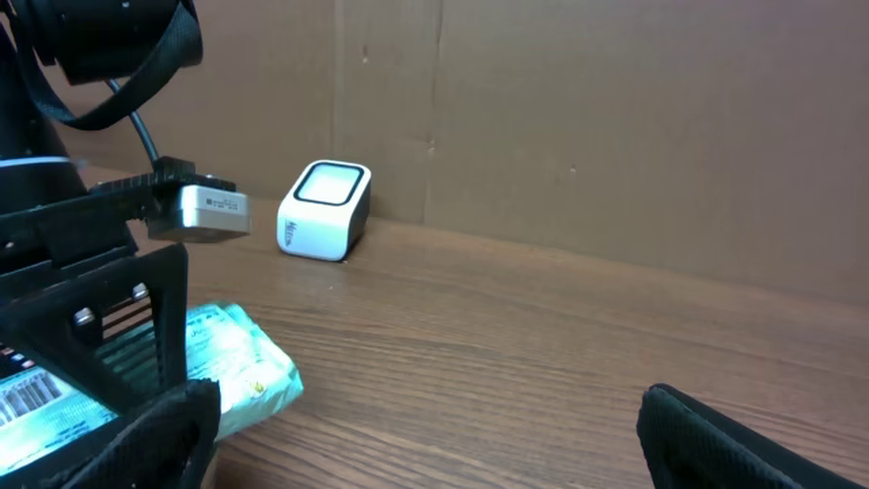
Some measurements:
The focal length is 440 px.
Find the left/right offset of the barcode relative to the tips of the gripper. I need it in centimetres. left by 16.2 cm
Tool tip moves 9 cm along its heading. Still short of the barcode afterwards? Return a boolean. false
